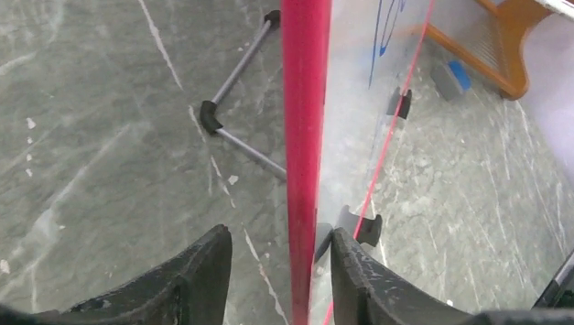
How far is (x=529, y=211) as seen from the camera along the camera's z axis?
0.53 m

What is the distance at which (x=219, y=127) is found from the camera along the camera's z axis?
0.984 ft

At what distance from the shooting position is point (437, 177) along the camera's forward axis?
436 millimetres

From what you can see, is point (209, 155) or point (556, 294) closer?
point (209, 155)

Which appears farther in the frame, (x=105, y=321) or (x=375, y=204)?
(x=375, y=204)

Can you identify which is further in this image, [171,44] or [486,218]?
[486,218]

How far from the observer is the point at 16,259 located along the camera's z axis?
0.20 m

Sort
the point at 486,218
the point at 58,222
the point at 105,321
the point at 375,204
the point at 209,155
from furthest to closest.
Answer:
the point at 486,218
the point at 375,204
the point at 209,155
the point at 58,222
the point at 105,321

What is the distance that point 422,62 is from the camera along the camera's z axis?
0.51 m

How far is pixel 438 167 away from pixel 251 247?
26.5 centimetres

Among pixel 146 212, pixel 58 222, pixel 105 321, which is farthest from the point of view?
pixel 146 212

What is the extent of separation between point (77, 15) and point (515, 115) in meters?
0.61

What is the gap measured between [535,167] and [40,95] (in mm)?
632

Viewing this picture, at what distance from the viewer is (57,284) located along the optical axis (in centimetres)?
20.8

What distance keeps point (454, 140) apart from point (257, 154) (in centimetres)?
28.8

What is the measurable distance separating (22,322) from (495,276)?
478mm

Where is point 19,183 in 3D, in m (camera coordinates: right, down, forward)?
(-0.146, 0.012, 0.217)

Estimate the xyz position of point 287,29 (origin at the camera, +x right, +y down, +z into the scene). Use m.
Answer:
(0.000, -0.019, 0.058)

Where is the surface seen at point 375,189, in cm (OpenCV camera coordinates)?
(8.4, 2.5, 37.2)

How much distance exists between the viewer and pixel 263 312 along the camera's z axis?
0.865 feet

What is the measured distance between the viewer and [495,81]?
57.2 cm

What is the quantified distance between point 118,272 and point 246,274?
3.25 inches

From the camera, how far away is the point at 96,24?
28.0 centimetres
